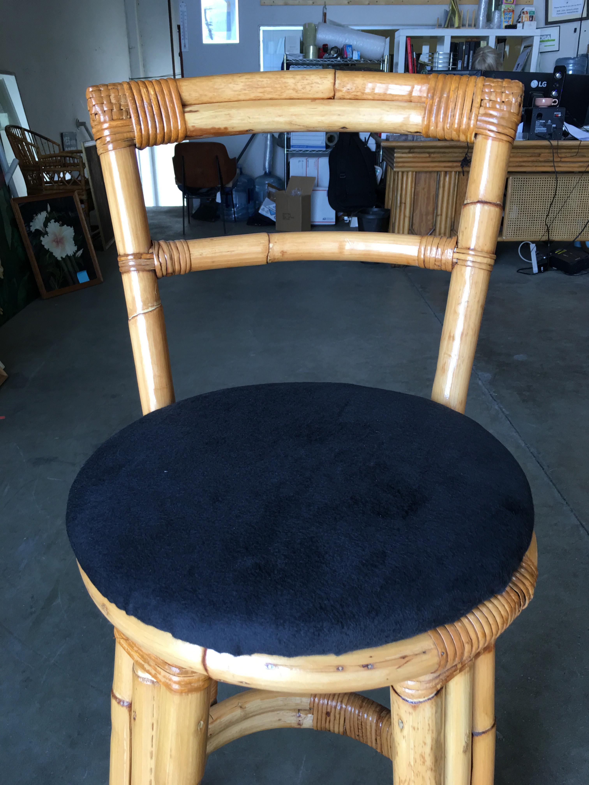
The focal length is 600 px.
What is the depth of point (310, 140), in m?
5.055
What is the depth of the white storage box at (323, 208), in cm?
518.0
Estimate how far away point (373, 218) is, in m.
3.979
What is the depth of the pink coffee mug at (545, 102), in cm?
364.5
